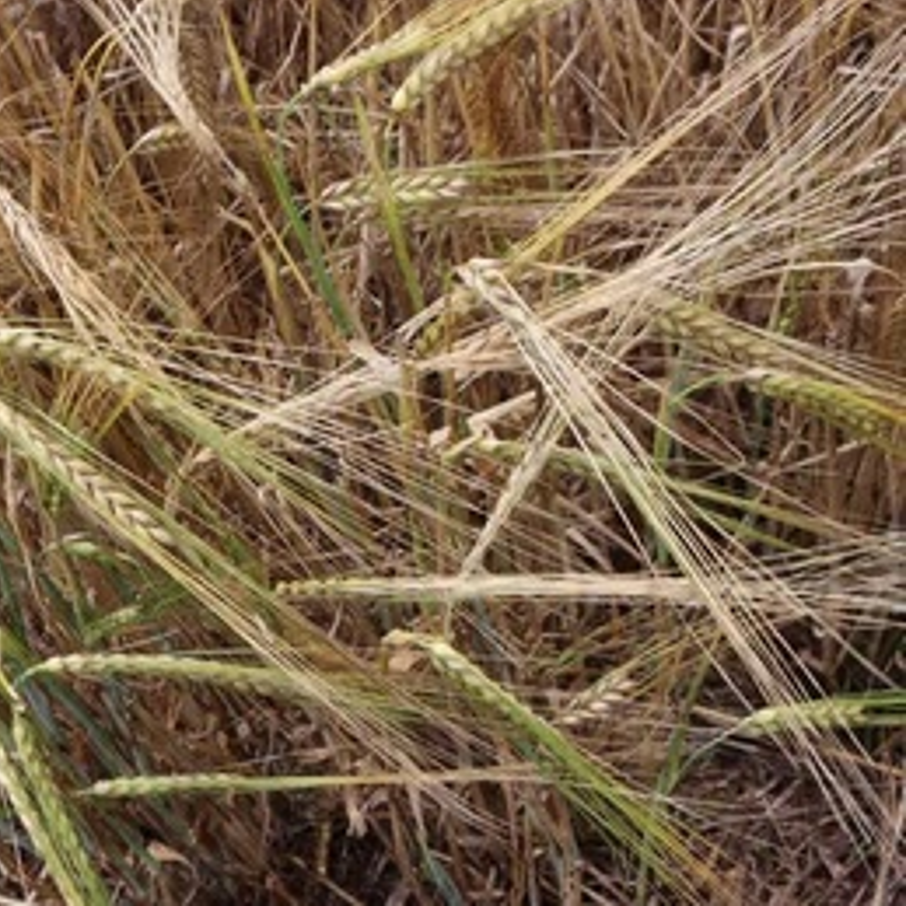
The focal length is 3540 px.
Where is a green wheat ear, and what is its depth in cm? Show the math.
Pixel: (575, 771)
Edge pixels: (397, 631), (722, 886)
Size in the image = sqrt((722 - 397)^2 + (886 - 631)^2) = 413 px
Actual size ≈ 15.1 cm
Distance from the camera = focal length * actual size / size in the image = 3540 * 15.1 / 413 = 129.4 cm
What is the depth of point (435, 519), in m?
1.335
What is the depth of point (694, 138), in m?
1.521
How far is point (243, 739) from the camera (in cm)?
151.7
